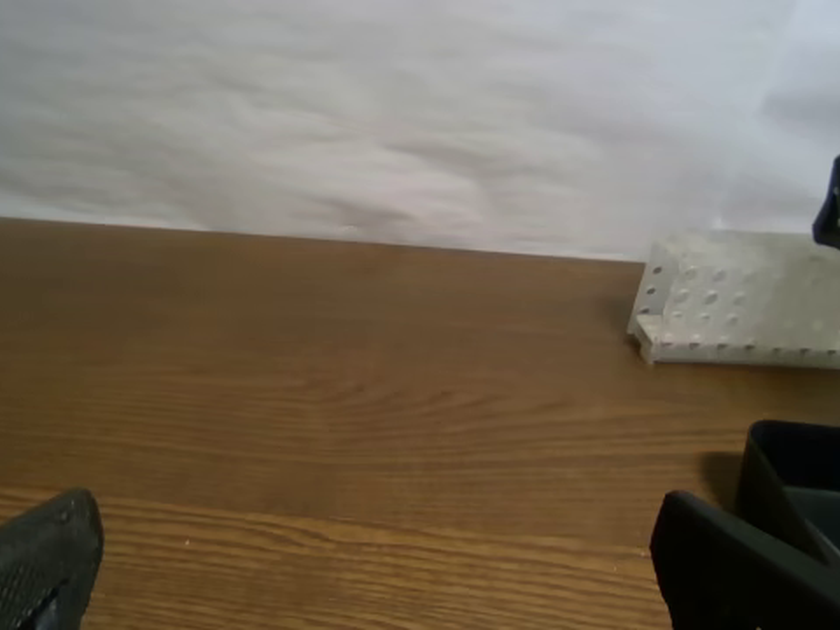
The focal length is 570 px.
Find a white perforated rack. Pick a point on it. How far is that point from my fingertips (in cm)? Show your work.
Where the fingertips would meet: pixel (374, 526), depth: about 9.6 cm
White perforated rack: pixel (753, 298), depth: about 42.4 cm
Forward = object depth - fingertip depth = 42.4 - 9.6 = 32.8 cm
Right of the fingertips: about 28.7 cm
Down from the fingertips: about -4.9 cm
Distance = sqrt(forward^2 + right^2 + down^2) = sqrt(32.8^2 + 28.7^2 + (-4.9)^2) = 43.9 cm
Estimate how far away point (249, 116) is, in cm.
59.1
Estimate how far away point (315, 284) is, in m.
0.55
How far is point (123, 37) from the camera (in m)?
0.57
